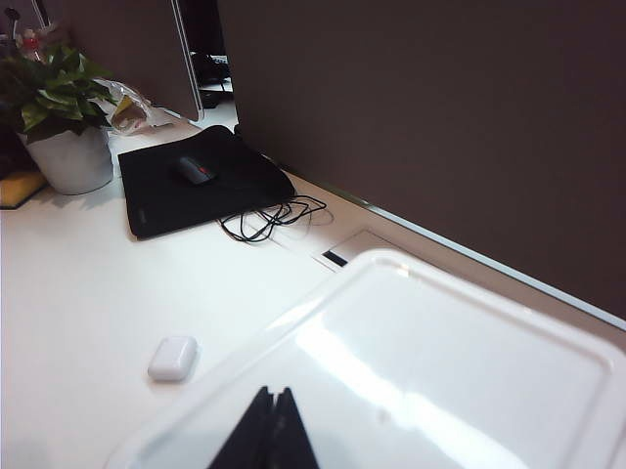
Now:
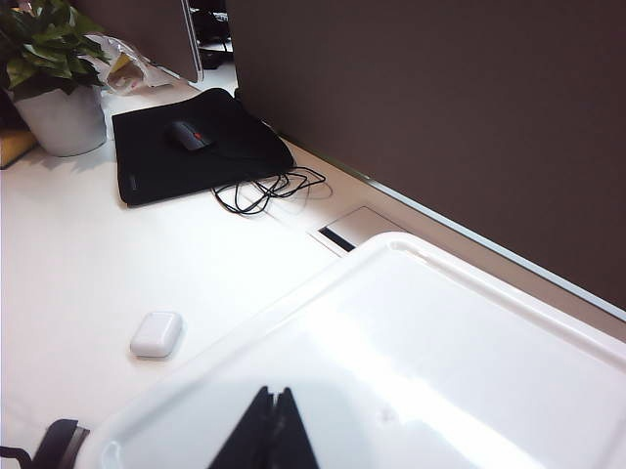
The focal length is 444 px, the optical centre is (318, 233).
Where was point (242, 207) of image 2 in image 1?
[247, 235]
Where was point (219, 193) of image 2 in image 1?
[225, 223]
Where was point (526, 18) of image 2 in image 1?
[505, 51]
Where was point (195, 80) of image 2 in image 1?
[195, 119]
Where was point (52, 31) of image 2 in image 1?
[63, 77]
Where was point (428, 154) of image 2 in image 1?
[423, 178]
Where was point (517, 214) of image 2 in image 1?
[510, 230]
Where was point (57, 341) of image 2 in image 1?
[76, 369]
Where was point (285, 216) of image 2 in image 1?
[289, 242]
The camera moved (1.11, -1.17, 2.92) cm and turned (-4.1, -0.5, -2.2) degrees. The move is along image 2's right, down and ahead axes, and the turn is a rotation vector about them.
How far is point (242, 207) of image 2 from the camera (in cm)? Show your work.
Same point in image 1: (247, 235)
Lens distortion: small
Without the rotation = (247, 235) rotated by (4.1, 0.5, 2.2) degrees = (251, 201)
Parallax in x = 251 - 242 = 9 px, too small to triangulate
Depth by eye ≈ 69.4 cm
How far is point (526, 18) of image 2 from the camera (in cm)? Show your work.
Same point in image 1: (505, 51)
Lens distortion: small
Without the rotation = (505, 51) rotated by (4.1, 0.5, 2.2) degrees = (523, 20)
Parallax in x = 523 - 526 = -3 px, too small to triangulate
Depth by eye ≈ 41.3 cm
